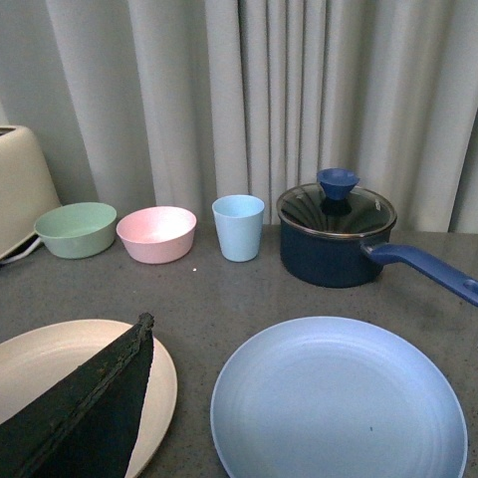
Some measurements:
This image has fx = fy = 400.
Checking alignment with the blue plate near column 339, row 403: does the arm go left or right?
Right.
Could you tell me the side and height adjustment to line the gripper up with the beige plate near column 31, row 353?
27.2 cm left / 23.9 cm down.
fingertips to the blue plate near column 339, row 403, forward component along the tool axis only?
17.8 cm.
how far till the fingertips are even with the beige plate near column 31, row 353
22.5 cm.
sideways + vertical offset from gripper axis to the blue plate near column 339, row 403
4.8 cm right / 25.5 cm down.
